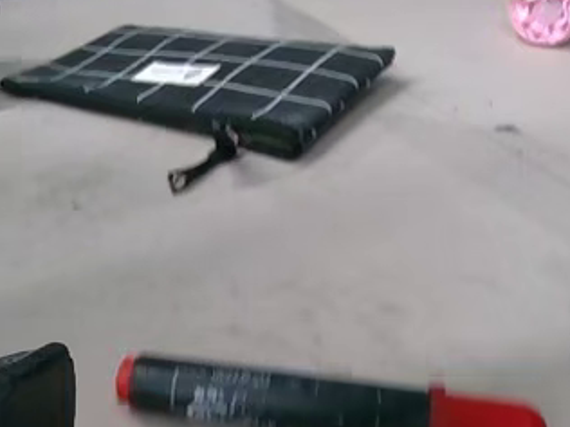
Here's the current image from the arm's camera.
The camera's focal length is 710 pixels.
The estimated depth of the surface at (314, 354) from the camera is 23.7 centimeters.
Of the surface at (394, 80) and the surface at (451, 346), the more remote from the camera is the surface at (394, 80).
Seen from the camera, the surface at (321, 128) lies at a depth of 37.1 centimeters.
